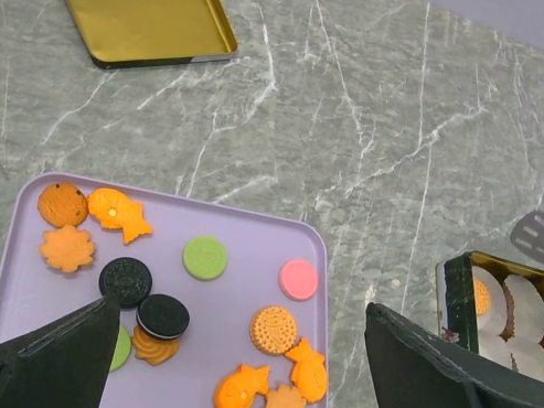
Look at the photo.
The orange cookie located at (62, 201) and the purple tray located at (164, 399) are 199 mm apart.
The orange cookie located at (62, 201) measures 41 mm across.
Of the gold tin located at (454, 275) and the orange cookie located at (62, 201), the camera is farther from the gold tin.
